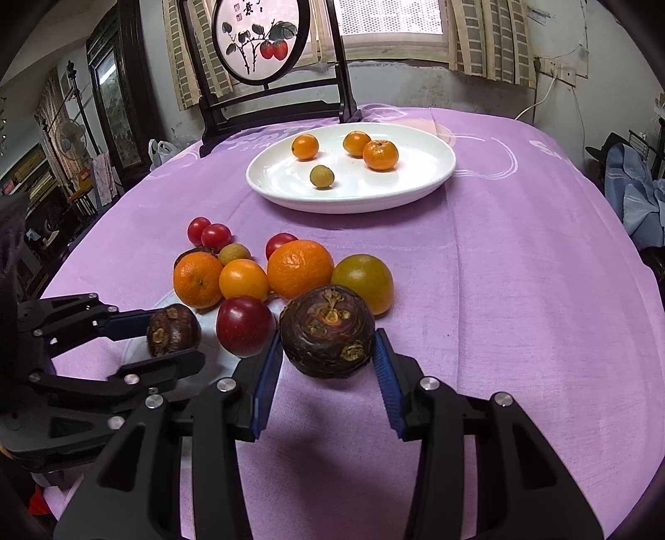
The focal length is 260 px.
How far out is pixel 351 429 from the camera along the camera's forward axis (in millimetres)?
116

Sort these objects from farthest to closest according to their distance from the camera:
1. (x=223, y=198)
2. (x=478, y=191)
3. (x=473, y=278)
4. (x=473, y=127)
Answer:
(x=473, y=127)
(x=223, y=198)
(x=478, y=191)
(x=473, y=278)

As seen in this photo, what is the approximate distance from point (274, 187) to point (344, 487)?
299mm

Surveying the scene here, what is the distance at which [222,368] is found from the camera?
152mm

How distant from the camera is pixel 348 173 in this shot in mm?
297

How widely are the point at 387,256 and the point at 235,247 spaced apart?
0.407ft

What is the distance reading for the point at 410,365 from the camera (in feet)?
0.29

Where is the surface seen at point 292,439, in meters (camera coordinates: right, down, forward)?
(-0.020, 0.091, 0.116)

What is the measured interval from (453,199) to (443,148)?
8.8 centimetres

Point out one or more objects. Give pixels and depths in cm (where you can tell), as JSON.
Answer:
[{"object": "red plum", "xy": [245, 326], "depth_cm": 13.8}, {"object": "greenish fruit", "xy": [363, 278], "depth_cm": 14.6}, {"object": "round table", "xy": [519, 290], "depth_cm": 14.9}, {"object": "round painted panel", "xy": [261, 37]}, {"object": "white oval plate", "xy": [415, 182]}, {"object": "yellow-orange fruit", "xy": [243, 279], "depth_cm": 16.7}]

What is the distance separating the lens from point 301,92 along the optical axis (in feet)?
3.10

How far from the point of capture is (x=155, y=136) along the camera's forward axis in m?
1.15

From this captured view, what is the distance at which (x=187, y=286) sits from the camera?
168 millimetres

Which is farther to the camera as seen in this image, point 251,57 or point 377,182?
point 251,57

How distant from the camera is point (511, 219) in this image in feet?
0.65

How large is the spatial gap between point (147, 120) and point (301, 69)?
1.00m

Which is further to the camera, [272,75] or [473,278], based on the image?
[272,75]

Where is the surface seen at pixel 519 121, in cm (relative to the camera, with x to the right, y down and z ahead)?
(43.3, -34.1, 38.4)
